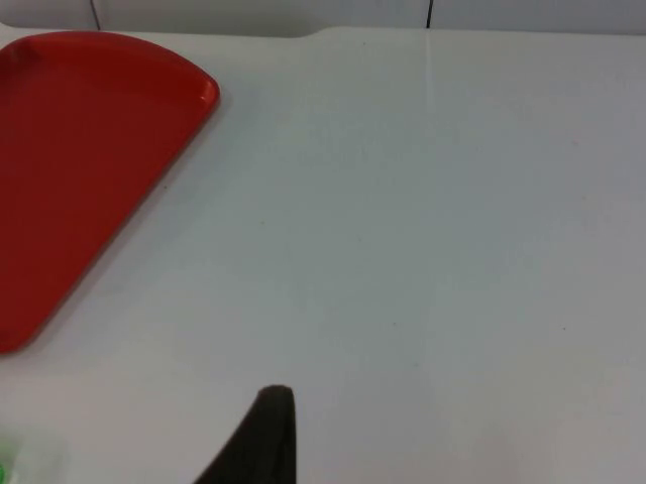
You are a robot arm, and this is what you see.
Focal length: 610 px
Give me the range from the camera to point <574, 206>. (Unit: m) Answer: 0.535
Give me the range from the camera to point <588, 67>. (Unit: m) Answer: 0.669
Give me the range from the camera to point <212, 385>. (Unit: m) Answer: 0.426
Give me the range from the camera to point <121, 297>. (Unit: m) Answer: 0.475
